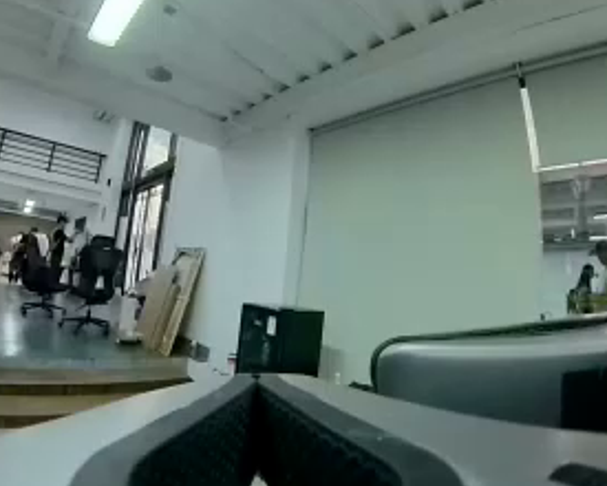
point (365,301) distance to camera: 241 centimetres
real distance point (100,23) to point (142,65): 94 centimetres
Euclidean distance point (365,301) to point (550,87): 185 centimetres
